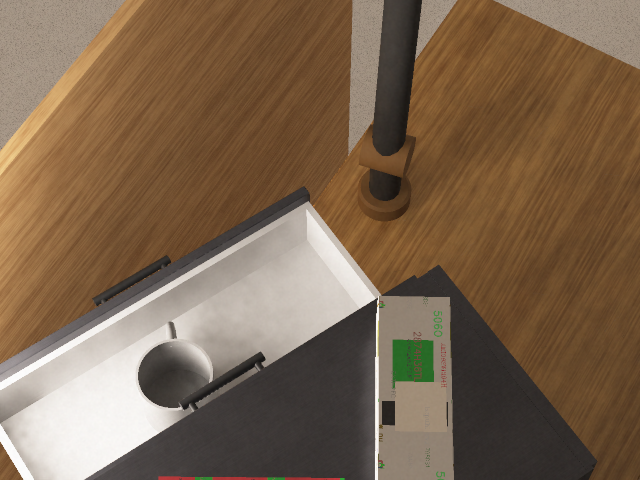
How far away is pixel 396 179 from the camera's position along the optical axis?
203.1 centimetres

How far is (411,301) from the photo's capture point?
1438 millimetres

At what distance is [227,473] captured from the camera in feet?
4.68

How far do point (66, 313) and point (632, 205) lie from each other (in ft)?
2.69

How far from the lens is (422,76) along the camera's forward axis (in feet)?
7.27

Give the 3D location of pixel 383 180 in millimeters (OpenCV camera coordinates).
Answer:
(88, -82, 2024)

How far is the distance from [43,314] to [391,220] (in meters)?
0.51

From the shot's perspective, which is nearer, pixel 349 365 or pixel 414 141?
pixel 349 365

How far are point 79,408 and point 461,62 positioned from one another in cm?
86.0

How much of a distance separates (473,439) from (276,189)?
4.128 ft

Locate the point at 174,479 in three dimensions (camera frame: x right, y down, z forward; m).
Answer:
(-0.139, 0.230, 1.405)

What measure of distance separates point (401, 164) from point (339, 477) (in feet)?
2.11

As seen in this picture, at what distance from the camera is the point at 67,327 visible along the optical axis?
1.65m

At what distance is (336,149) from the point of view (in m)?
2.87

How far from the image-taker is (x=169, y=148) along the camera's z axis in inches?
82.58

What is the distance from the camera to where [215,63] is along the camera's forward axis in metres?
2.10

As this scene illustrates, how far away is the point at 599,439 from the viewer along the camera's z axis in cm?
194.2

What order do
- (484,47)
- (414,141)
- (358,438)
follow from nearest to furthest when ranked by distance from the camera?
(358,438), (414,141), (484,47)

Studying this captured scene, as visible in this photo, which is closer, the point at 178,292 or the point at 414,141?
the point at 178,292

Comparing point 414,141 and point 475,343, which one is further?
point 414,141

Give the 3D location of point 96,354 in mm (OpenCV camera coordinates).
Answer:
(-260, 133, 1703)

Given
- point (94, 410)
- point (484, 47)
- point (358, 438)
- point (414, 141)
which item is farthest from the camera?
point (484, 47)

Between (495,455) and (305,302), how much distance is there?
1.323 ft
